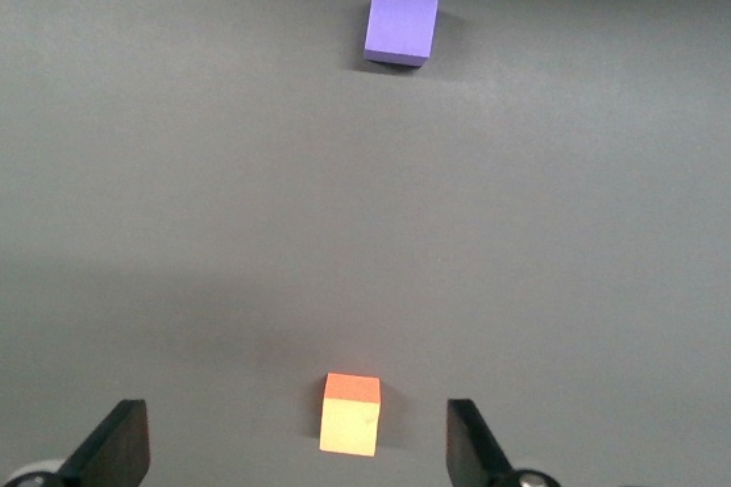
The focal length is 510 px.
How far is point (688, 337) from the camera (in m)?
0.56
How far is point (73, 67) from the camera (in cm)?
56.2
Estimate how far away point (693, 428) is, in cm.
57.3
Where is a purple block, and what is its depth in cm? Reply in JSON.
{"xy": [403, 24], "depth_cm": 47.3}
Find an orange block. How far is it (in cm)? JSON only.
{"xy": [351, 415], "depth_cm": 54.8}
